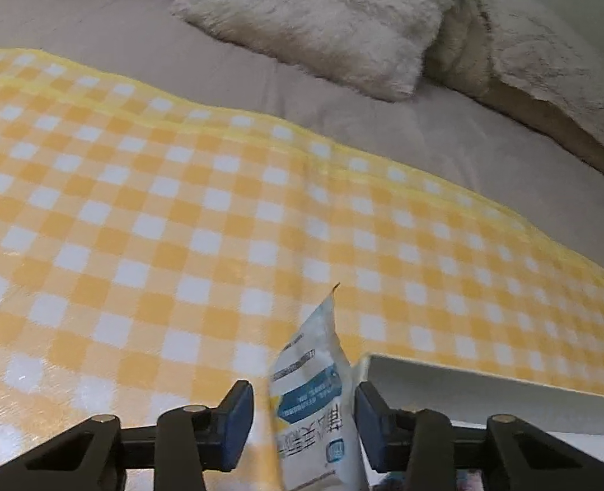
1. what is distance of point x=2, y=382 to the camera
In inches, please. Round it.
The camera is 6 in from point x=2, y=382.
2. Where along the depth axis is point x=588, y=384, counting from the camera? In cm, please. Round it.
Around 31 cm.
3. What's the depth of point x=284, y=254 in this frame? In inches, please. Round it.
Roughly 11 in.
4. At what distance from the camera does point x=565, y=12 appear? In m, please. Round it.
Roughly 0.86 m from the viewpoint.
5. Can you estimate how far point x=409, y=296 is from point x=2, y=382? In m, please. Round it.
It's about 0.27 m.
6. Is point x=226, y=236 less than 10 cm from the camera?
No.
